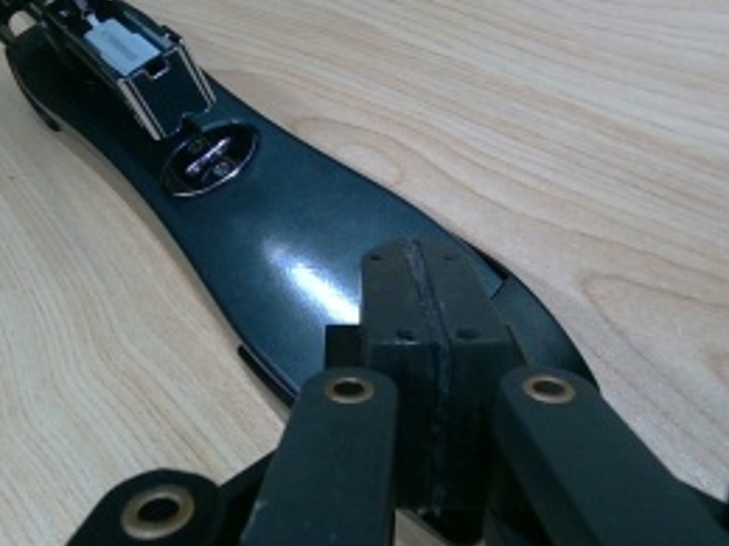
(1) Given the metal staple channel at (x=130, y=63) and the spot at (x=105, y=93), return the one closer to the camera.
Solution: The metal staple channel at (x=130, y=63).
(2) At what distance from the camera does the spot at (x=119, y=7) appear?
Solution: 163 millimeters.
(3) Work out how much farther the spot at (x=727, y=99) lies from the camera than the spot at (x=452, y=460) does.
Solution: 70 millimeters.
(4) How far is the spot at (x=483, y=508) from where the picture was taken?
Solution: 79 millimeters.
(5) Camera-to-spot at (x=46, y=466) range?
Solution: 134 millimeters.
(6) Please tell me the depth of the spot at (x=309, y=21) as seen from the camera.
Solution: 215 millimeters.
